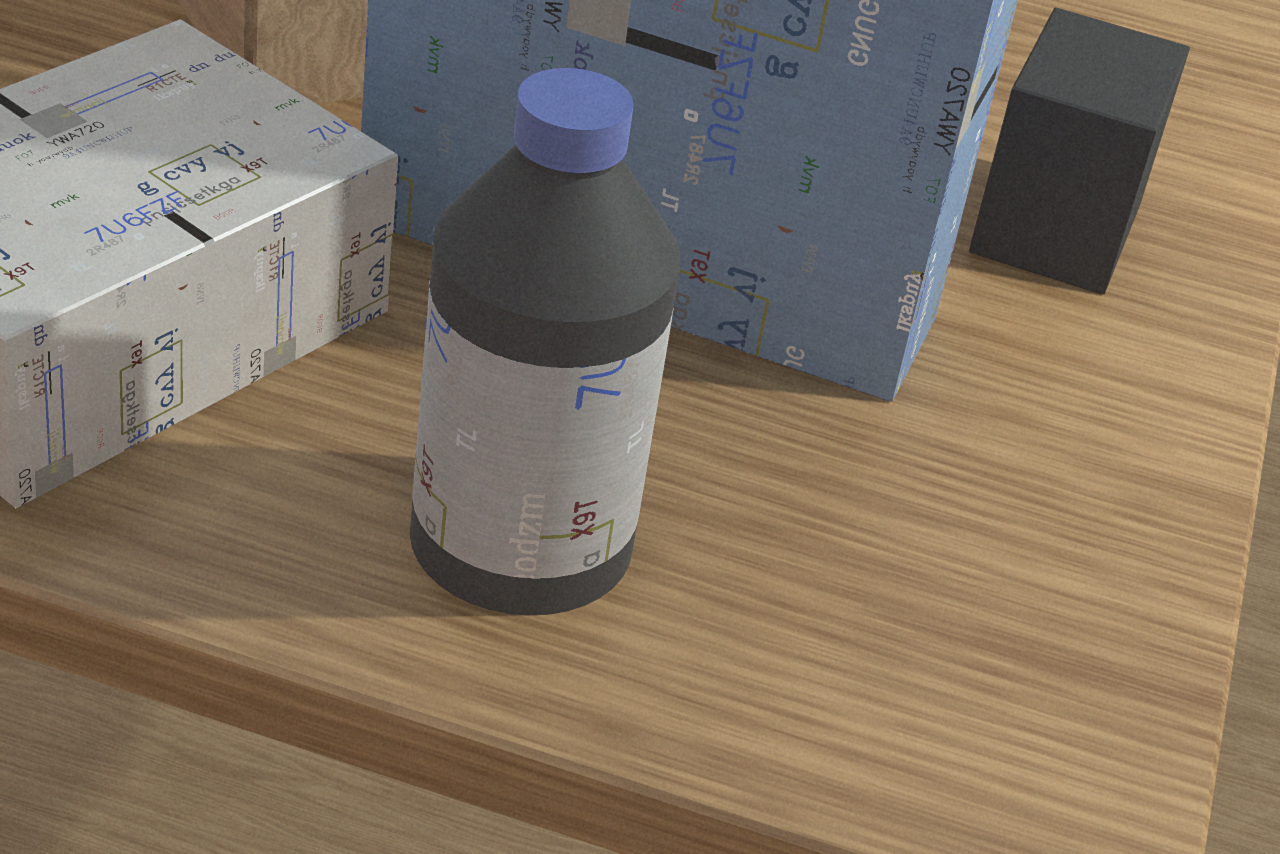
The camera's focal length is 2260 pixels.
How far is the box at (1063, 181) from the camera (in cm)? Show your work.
Actual size ≈ 9.5 cm
Opposite edges: (1035, 272), (1114, 24)
Apparent size = sqrt((1114 - 1035)^2 + (272 - 24)^2) = 260 px
Depth = focal length * actual size / apparent size = 2260 * 9.5 / 260 = 82.6 cm
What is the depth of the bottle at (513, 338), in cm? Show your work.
Actual size ≈ 6.5 cm
Opposite edges: (426, 330), (665, 352)
Apparent size = sqrt((665 - 426)^2 + (352 - 330)^2) = 240 px
Depth = focal length * actual size / apparent size = 2260 * 6.5 / 240 = 61.2 cm
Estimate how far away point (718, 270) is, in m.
0.750
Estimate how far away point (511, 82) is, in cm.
73.8
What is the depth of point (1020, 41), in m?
0.959
